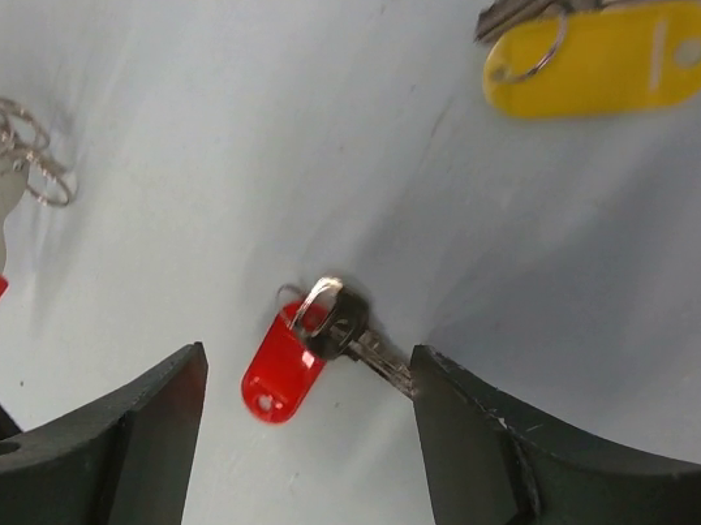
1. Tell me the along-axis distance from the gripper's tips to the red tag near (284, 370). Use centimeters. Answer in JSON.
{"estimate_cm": 0.6}
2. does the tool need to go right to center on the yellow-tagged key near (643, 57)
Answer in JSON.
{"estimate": true}
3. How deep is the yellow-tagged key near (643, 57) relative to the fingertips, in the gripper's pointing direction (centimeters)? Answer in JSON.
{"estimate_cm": 2.9}
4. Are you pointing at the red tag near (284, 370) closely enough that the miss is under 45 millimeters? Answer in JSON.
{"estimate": true}
